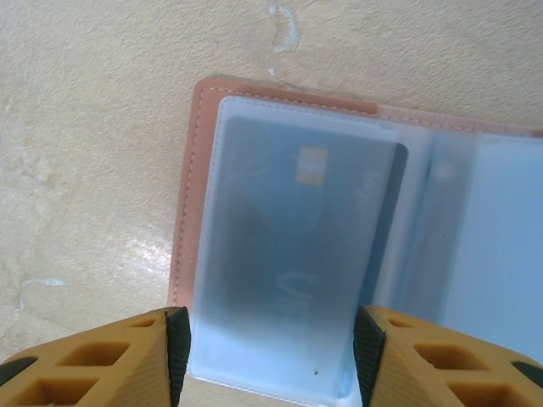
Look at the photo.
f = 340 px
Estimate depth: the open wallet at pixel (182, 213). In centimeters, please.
Somewhere near 11.9 cm.

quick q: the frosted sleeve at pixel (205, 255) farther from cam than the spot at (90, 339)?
yes

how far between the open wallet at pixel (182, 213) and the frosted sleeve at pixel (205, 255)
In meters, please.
approx 0.017 m

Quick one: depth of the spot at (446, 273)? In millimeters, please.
Estimated at 98 mm.

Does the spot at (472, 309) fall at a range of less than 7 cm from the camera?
no

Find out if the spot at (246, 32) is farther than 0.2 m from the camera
no

